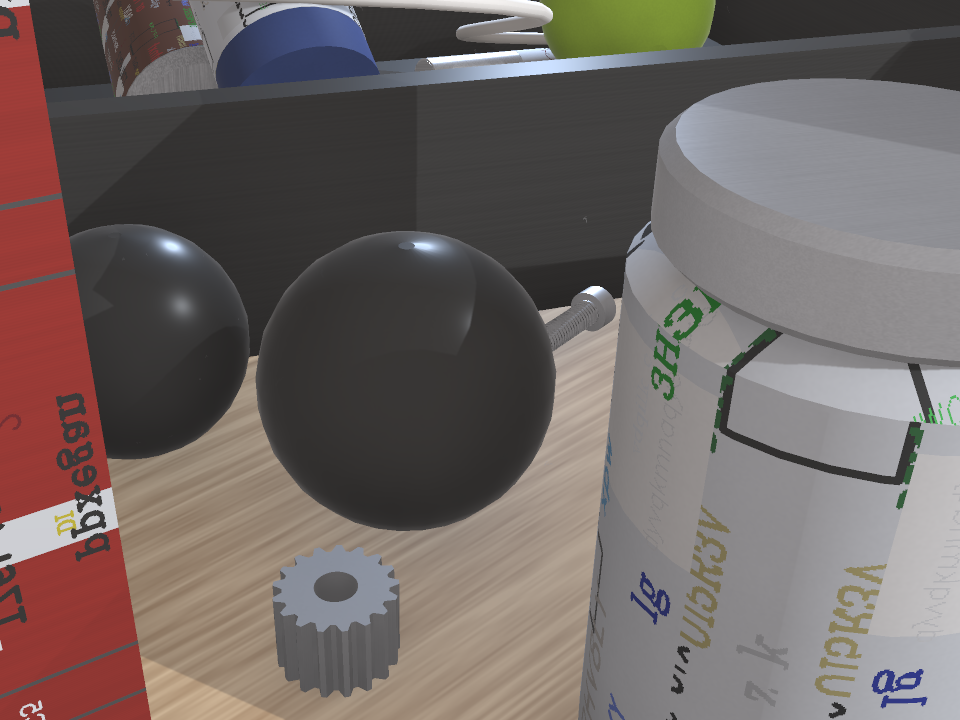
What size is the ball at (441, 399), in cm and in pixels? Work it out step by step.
Actual span ≈ 6.4 cm
Edge pixels: (273, 312), (538, 450)
Apparent span = √((538 − 273)² + (450 − 312)²) = 299 px
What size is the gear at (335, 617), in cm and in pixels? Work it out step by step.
Actual span ≈ 2.7 cm
Edge pixels: (333, 549), (339, 690)
Apparent span = √((339 − 333)² + (690 − 549)²) = 141 px
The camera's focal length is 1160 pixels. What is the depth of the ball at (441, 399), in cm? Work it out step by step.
Depth = focal length × actual span ÷ apparent span = 1160 × 6.4 ÷ 299 = 24.8 cm
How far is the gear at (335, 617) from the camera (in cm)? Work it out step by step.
Depth = focal length × actual span ÷ apparent span = 1160 × 2.7 ÷ 141 = 22.2 cm
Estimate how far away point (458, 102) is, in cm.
31.4
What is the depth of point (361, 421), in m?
0.228
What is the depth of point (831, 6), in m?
0.516
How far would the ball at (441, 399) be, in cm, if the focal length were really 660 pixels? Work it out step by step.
Depth = focal length × actual span ÷ apparent span = 660 × 6.4 ÷ 299 = 14.1 cm
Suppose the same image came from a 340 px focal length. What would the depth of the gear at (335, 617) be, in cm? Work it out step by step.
Depth = focal length × actual span ÷ apparent span = 340 × 2.7 ÷ 141 = 6.5 cm
